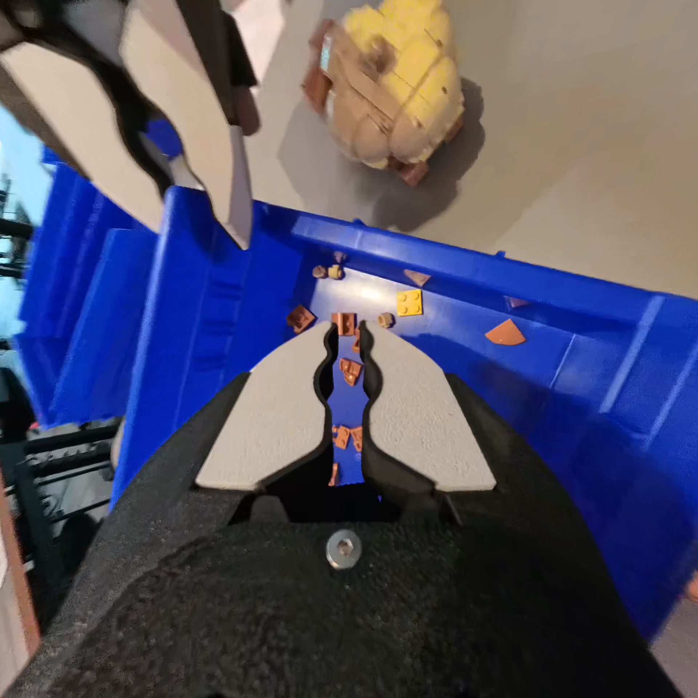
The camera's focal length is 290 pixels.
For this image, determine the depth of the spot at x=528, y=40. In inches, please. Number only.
7.1
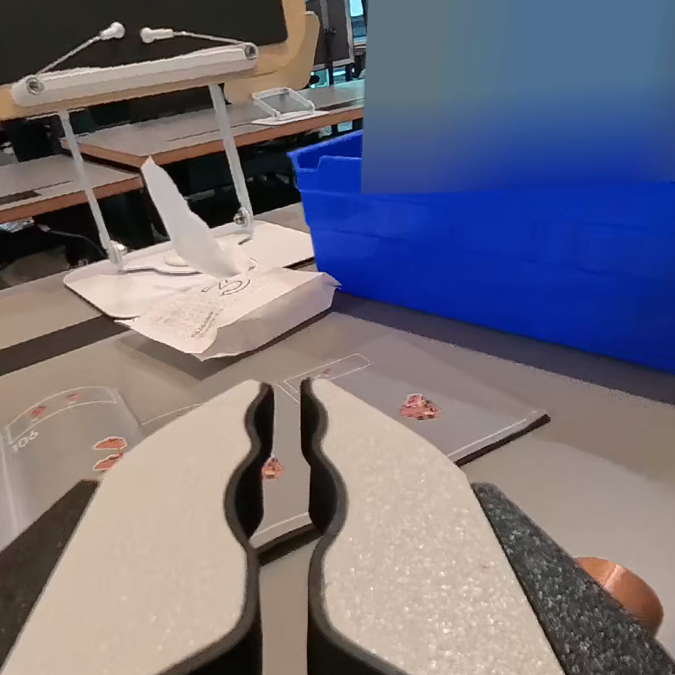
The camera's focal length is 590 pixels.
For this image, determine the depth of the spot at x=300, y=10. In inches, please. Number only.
23.8
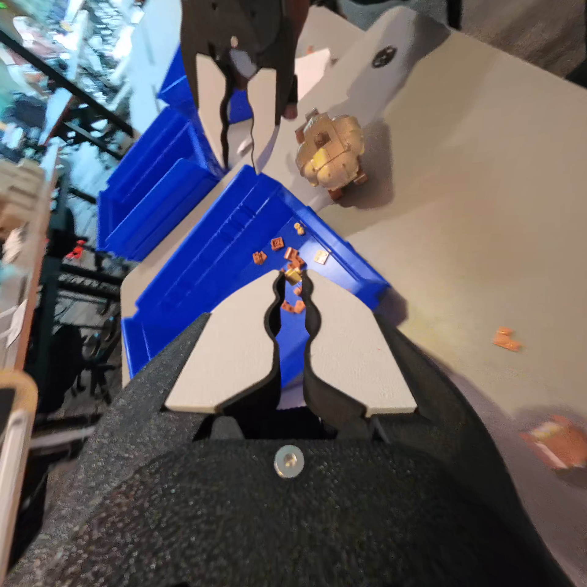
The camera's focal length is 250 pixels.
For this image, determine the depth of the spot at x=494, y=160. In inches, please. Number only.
9.6
